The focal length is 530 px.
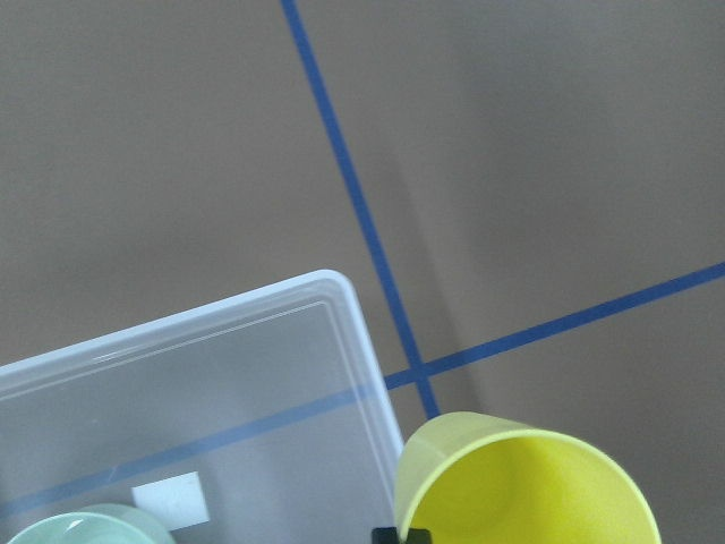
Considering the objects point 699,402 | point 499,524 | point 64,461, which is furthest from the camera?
point 699,402

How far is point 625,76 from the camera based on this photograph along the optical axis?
39.6cm

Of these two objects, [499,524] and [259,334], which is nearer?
[499,524]

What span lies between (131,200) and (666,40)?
41.4cm

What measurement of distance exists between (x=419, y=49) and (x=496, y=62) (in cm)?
5.8

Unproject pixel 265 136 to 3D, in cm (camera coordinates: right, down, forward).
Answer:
(-7.0, -9.9, 37.8)

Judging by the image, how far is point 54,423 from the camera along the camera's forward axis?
0.361 metres

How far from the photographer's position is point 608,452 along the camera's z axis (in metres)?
0.385

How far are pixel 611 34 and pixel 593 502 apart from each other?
347mm

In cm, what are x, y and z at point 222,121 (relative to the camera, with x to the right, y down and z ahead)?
(-10.0, -11.0, 37.7)

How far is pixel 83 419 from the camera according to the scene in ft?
1.190

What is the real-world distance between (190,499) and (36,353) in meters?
0.147

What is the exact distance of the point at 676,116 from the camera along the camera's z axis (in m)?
0.397

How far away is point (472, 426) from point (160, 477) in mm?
255

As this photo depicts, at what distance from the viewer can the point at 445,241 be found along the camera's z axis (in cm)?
38.3

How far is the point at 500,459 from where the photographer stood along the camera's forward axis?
236 millimetres

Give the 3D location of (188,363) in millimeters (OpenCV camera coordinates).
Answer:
(-122, 62, 368)

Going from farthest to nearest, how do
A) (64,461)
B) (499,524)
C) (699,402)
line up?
1. (699,402)
2. (64,461)
3. (499,524)

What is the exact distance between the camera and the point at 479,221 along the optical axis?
38.5 cm

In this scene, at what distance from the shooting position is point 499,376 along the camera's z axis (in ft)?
1.253

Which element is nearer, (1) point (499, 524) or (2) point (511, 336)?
(1) point (499, 524)

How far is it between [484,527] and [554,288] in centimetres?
20.5
